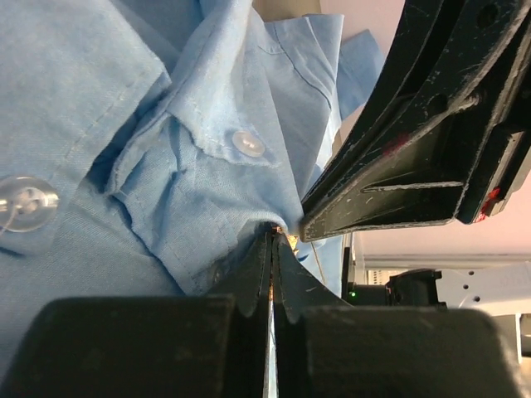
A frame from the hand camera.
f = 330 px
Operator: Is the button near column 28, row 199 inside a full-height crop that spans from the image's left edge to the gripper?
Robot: yes
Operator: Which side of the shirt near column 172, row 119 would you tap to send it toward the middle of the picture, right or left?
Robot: left
